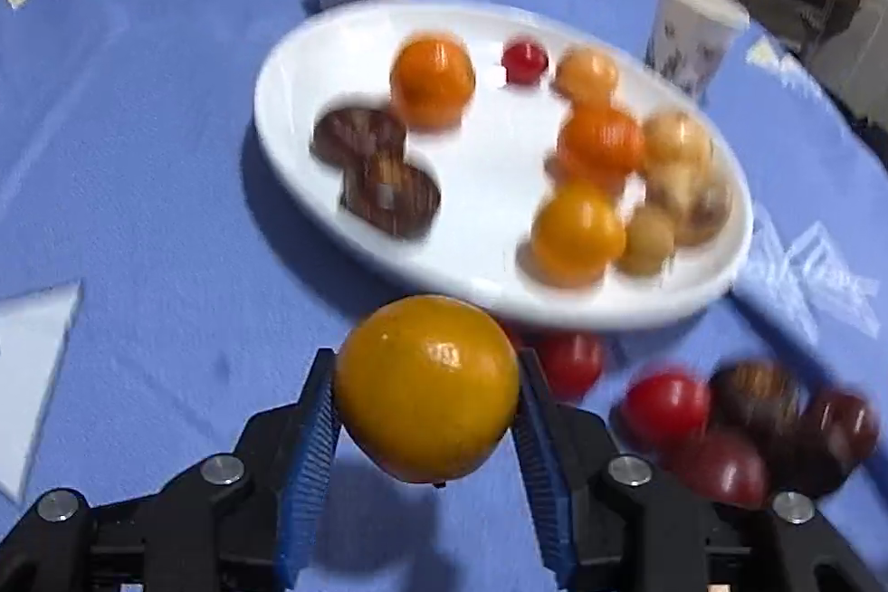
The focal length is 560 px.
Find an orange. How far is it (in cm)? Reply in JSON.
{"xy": [428, 388], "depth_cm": 9.4}
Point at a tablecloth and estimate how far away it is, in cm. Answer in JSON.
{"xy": [90, 210], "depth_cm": 21.9}
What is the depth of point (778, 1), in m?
1.218
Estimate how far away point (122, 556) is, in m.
0.061
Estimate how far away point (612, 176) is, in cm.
25.9
